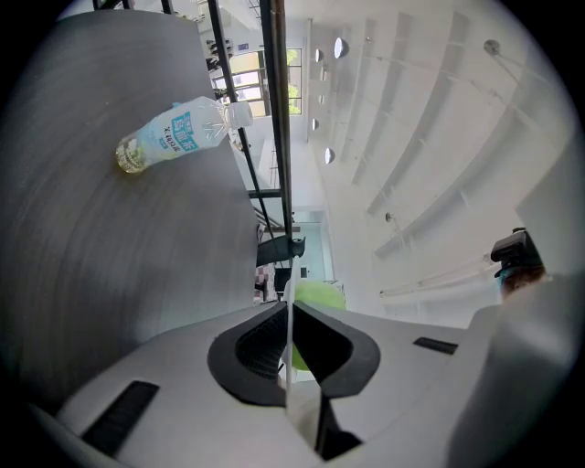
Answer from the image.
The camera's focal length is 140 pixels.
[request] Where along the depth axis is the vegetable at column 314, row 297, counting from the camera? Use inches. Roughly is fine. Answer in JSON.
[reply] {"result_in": 5}
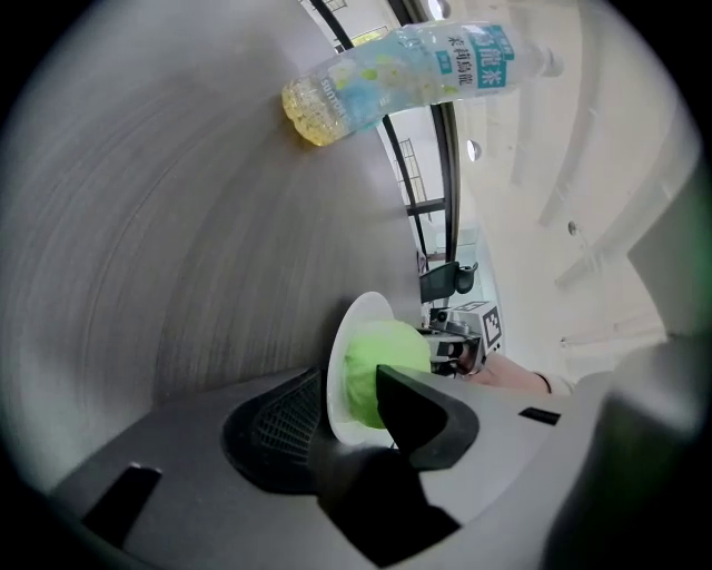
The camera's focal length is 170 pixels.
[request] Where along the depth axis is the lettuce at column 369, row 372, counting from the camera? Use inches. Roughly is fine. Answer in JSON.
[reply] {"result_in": 5}
